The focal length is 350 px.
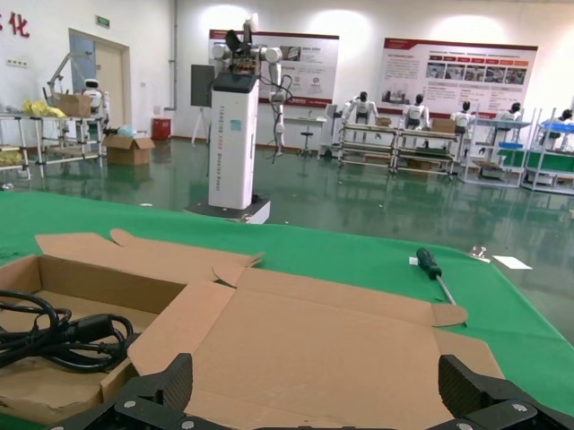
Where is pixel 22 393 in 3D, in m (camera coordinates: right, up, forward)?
(-0.249, -0.166, 0.326)

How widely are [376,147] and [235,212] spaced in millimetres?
4102

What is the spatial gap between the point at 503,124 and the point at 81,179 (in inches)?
240.54

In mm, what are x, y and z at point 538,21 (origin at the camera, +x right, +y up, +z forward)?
(3960, 3102, 5514)

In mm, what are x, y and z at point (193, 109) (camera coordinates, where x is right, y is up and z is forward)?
(-1865, 2098, 6833)

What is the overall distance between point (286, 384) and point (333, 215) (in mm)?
3345

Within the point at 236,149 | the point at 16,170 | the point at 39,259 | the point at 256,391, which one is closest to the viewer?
the point at 256,391

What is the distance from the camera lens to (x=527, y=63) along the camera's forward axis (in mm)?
5652

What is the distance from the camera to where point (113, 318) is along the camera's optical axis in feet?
1.271

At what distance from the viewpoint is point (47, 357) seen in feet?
1.175

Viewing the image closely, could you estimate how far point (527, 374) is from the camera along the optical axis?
41.5 cm

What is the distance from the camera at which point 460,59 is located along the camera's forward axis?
229.35 inches

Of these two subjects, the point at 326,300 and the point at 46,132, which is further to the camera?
the point at 46,132

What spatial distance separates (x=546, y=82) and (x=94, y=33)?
721.8cm

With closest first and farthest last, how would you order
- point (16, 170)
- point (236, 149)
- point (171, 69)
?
point (236, 149) → point (16, 170) → point (171, 69)

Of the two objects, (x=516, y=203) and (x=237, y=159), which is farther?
(x=516, y=203)

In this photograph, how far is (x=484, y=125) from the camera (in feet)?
18.628

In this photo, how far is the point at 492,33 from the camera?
5.666 m

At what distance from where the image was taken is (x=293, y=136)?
667.5cm

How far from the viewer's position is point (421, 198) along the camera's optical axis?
14.970ft

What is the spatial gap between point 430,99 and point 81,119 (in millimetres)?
5506

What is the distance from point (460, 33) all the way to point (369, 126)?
2134 mm

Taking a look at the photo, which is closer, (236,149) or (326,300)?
(326,300)
